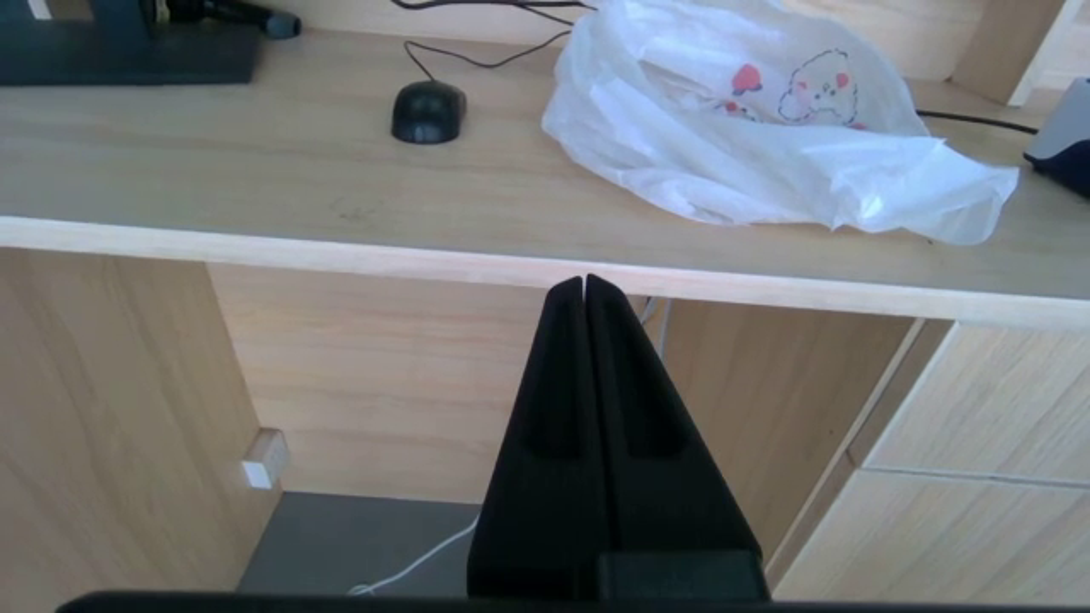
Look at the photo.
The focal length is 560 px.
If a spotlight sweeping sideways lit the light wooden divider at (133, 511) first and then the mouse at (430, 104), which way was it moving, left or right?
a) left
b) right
b
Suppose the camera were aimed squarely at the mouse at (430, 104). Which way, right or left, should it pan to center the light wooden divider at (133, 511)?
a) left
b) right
a
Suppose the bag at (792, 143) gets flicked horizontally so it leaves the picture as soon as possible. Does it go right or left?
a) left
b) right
b
